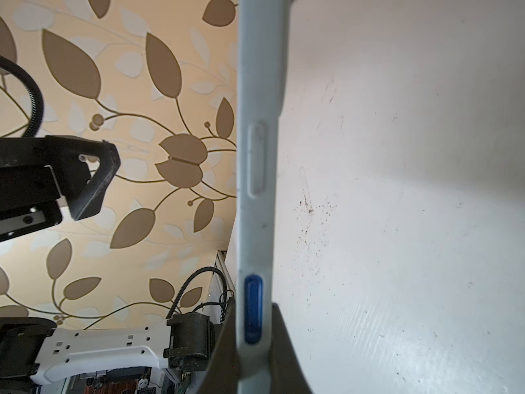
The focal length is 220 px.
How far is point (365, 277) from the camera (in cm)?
23.5
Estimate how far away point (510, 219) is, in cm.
14.6
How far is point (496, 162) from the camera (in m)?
0.157
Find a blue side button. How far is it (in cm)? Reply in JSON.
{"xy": [252, 281], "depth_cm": 6.7}
